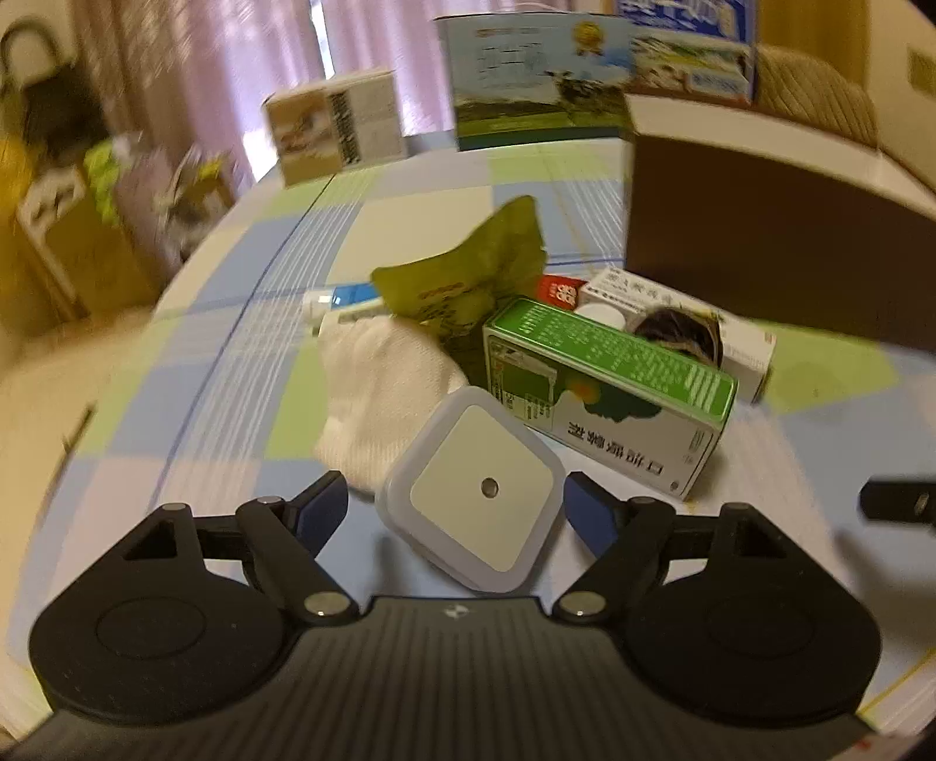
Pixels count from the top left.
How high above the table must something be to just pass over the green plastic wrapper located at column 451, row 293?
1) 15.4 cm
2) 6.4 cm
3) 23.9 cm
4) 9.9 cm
4
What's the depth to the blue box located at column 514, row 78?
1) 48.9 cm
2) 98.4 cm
1
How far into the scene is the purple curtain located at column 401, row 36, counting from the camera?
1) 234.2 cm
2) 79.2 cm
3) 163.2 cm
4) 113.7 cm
4
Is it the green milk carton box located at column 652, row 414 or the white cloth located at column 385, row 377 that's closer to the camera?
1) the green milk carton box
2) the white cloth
1
